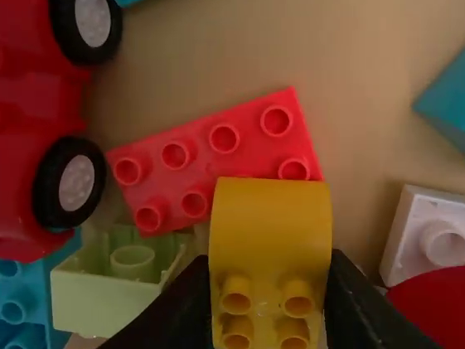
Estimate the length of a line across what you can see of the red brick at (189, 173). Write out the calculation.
Physical span ≈ 6.2 cm
Opposite edges: (124, 196), (308, 132)
Apparent span = √((308 − 124)² + (196 − 132)²) = 195 px
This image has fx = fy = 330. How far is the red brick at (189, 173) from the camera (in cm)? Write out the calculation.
Distance from the camera = focal length × physical span / apparent span = 330 × 6.2 / 195 = 10.5 cm
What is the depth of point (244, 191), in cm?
8.9
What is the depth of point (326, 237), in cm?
8.3
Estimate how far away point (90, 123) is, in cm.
11.3
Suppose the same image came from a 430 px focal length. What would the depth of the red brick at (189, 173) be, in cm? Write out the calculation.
Distance from the camera = focal length × physical span / apparent span = 430 × 6.2 / 195 = 13.7 cm
